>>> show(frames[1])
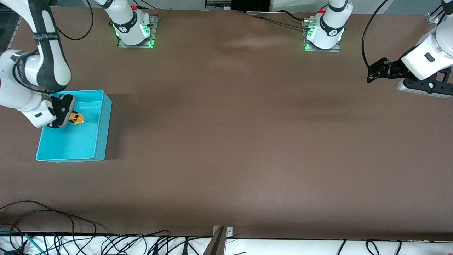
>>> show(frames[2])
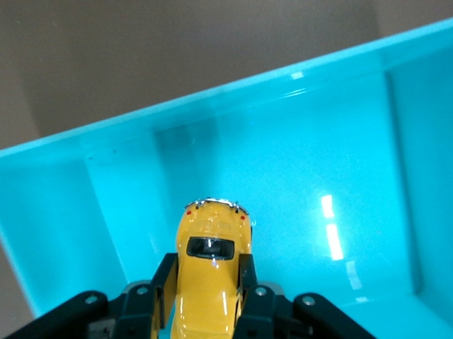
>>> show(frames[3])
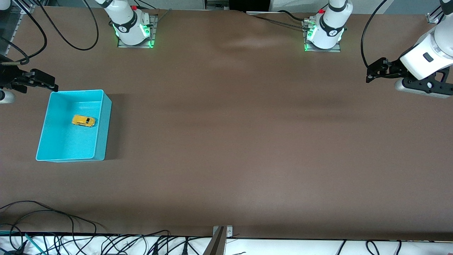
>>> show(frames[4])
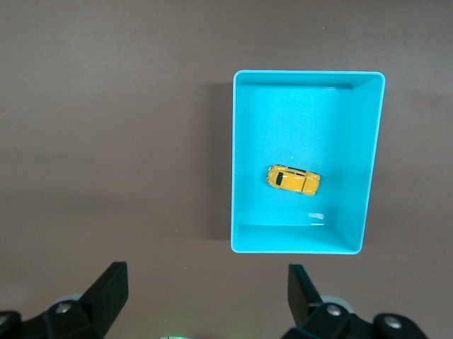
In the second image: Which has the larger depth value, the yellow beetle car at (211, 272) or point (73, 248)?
point (73, 248)
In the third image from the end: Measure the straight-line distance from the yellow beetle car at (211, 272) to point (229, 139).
about 136 mm
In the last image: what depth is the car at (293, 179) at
about 532 mm
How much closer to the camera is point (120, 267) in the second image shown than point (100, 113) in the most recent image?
254 mm
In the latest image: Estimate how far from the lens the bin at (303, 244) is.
about 509 mm
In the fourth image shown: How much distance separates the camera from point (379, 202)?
about 572 mm
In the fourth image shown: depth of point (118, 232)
about 599 mm
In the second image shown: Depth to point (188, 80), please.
about 247 mm
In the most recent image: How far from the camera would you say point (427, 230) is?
about 585 mm
